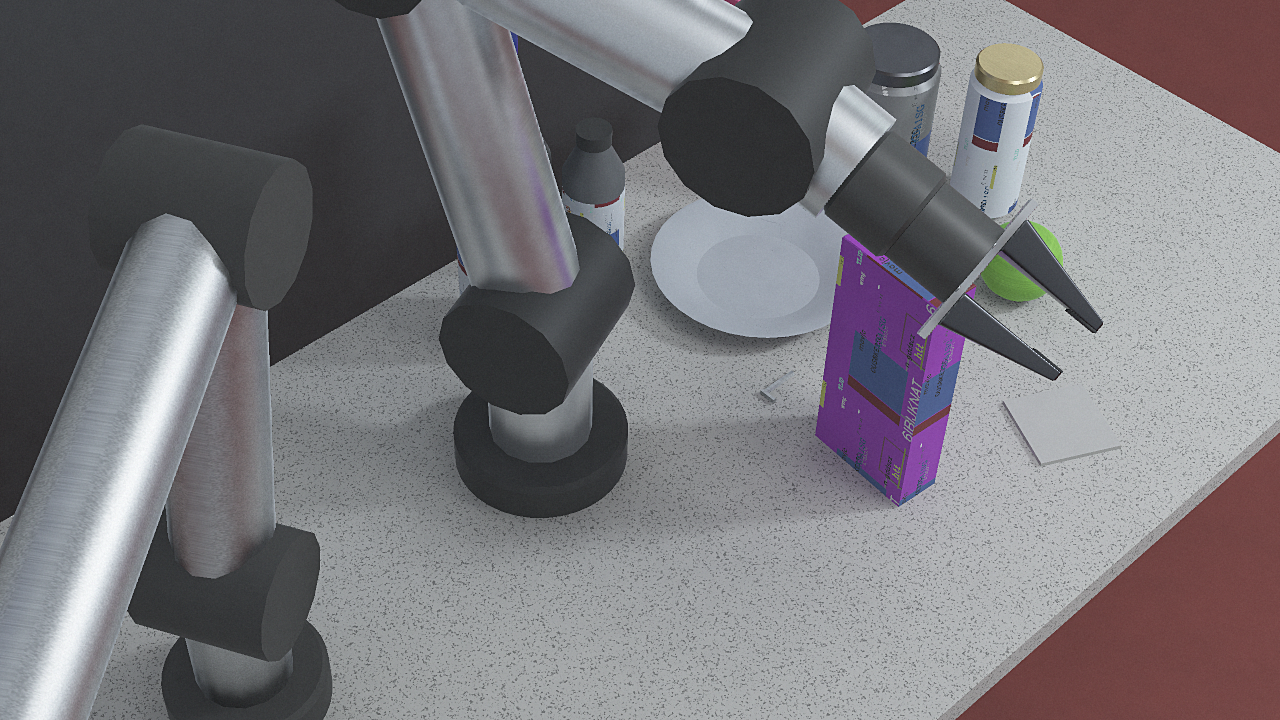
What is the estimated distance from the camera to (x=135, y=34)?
163.3 centimetres

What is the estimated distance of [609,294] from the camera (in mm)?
1318

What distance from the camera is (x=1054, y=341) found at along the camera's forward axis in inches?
60.85

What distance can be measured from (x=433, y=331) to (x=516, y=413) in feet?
0.757

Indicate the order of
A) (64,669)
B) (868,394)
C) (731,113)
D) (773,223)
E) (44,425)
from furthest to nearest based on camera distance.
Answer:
(44,425) > (773,223) > (868,394) > (731,113) > (64,669)

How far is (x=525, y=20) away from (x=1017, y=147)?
61.5cm

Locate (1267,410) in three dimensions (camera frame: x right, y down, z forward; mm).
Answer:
(508, 41, 1496)

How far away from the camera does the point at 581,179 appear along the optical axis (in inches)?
59.49

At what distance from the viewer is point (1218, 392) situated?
59.40 inches

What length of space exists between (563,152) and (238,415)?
1.133 metres

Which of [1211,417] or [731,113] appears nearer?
[731,113]

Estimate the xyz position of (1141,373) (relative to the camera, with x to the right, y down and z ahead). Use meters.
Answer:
(0.413, 0.011, 1.522)

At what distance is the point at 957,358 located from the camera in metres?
1.329

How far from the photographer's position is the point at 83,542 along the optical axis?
34.52 inches

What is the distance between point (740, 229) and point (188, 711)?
2.148 ft

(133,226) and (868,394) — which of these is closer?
(133,226)

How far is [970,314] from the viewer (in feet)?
3.695
